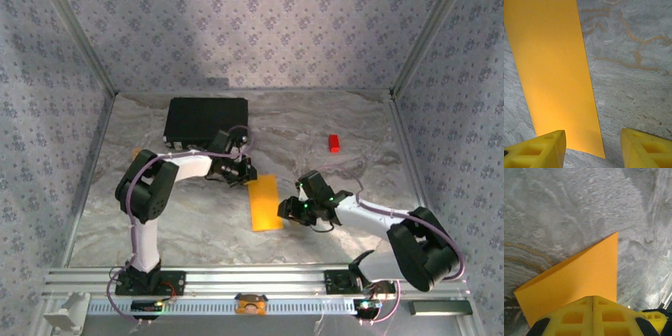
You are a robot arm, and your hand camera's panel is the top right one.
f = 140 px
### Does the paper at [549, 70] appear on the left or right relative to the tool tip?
Left

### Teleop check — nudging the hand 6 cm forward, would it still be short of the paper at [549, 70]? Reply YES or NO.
NO

